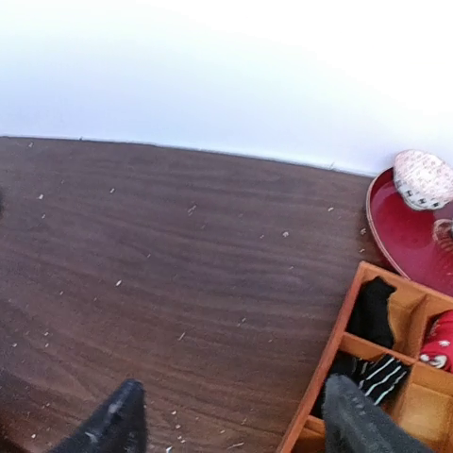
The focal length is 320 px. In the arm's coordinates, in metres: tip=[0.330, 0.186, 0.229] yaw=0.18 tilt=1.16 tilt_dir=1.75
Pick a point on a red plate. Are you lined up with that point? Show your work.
Red plate: pixel (413, 240)
Where the gripper would land, going straight down: (238, 444)
Offset right in the image ≈ 0.263 m
Offset up in the image ≈ 0.242 m
Image right, in the arm's axes = (cos(yaw), sin(yaw)) = (cos(0.18), sin(0.18)) = (0.984, 0.179)
Image up, in the arm's axes = (-sin(yaw), cos(yaw)) = (-0.179, 0.984)
Move = offset right · image right + offset up · image up = 0.263 · (0.984, 0.179) + 0.242 · (-0.179, 0.984) = (0.215, 0.285) m
Target = tip + move = (0.330, 0.186) + (0.215, 0.285) = (0.545, 0.471) m
Distance to move = √(0.215² + 0.285²) = 0.357 m
Lined up (within 0.02 m)? 0.357 ≥ 0.02, so no
